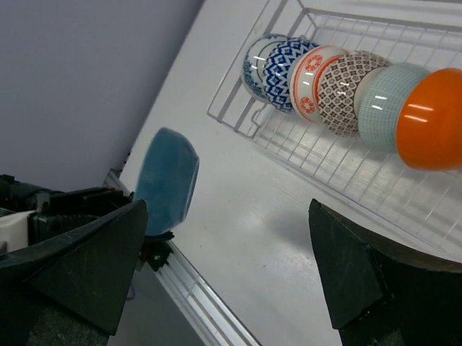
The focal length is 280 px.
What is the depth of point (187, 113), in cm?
73.6
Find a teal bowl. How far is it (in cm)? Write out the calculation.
Position in the image: (385, 96)
Opposite edges: (369, 148), (405, 62)
Span in the image = √((405 − 369)² + (148 − 62)²) = 93 px
Actual span ≈ 10.5 cm
Distance = focal length × actual span / span in the image = 280 × 10.5 / 93 = 31.6 cm
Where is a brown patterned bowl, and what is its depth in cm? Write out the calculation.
Position in the image: (345, 81)
Opposite edges: (328, 128), (364, 51)
Span in the image = √((364 − 328)² + (128 − 51)²) = 85 px
Actual span ≈ 10.5 cm
Distance = focal length × actual span / span in the image = 280 × 10.5 / 85 = 34.6 cm
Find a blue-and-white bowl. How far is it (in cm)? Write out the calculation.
Position in the image: (255, 57)
Opposite edges: (252, 95), (270, 33)
Span in the image = √((270 − 252)² + (95 − 33)²) = 65 px
Actual span ≈ 10.1 cm
Distance = focal length × actual span / span in the image = 280 × 10.1 / 65 = 43.5 cm
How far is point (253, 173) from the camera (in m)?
0.57
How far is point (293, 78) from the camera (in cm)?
40.0
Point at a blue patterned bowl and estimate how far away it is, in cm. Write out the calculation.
Position in the image: (281, 60)
Opposite edges: (272, 104), (297, 37)
Span in the image = √((297 − 272)² + (104 − 37)²) = 72 px
Actual span ≈ 10.4 cm
Distance = focal length × actual span / span in the image = 280 × 10.4 / 72 = 40.4 cm
